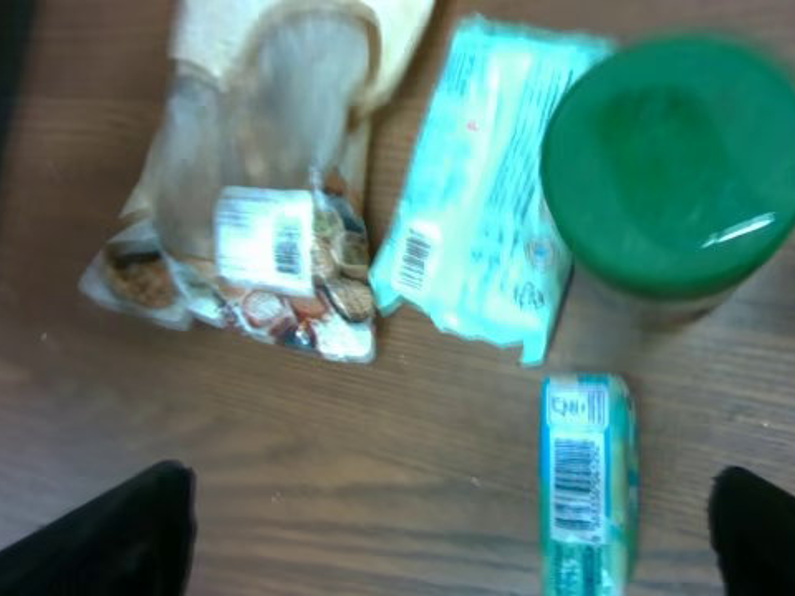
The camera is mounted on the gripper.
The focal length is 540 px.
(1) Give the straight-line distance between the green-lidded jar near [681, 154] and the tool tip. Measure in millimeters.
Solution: About 94 millimeters.
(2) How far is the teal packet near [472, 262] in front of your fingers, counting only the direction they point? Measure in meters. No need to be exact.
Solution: 0.12 meters in the pointing direction.
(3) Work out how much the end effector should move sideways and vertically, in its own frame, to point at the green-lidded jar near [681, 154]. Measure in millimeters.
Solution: It's 52 millimeters right and 48 millimeters up.
